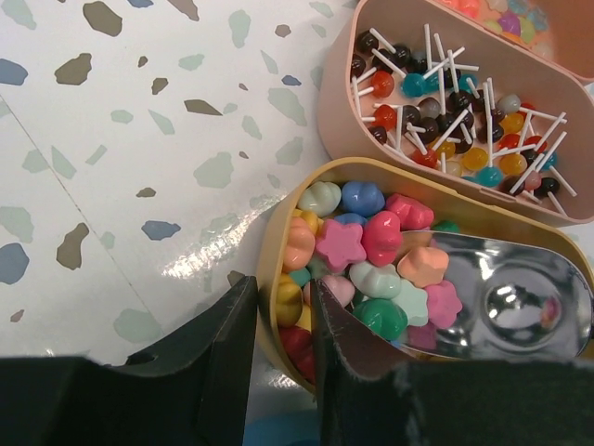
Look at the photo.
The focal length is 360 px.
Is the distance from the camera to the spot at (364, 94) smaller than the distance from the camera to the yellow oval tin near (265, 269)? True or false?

false

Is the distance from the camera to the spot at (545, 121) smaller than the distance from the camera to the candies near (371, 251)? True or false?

false

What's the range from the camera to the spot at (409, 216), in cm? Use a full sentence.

The distance between the lens and the spot at (409, 216) is 17.9 cm.

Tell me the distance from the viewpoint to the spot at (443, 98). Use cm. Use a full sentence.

From the lens, the spot at (443, 98) is about 21.4 cm away.

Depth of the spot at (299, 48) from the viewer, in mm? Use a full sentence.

From where the picture was taken, the spot at (299, 48) is about 210 mm away.

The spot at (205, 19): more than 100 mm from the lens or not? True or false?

true

